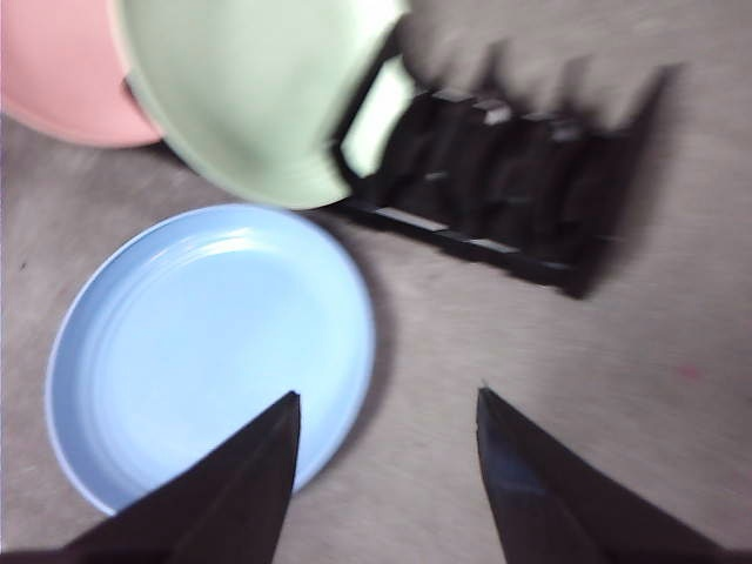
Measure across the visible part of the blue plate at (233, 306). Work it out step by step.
True size: about 20.0 cm
Edges: (47, 375), (373, 332)
Size in pixels = sqrt((373 - 47)^2 + (375 - 332)^2) = 329 px
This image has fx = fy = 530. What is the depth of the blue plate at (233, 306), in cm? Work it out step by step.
Distance from the camera = focal length * true size / size in pixels = 530 * 20.0 / 329 = 32.2 cm
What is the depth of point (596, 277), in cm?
33.4
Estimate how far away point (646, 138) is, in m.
0.28
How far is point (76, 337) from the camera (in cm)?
33.5
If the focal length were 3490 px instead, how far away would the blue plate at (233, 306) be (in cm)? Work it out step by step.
Distance from the camera = focal length * true size / size in pixels = 3490 * 20.0 / 329 = 212.2 cm
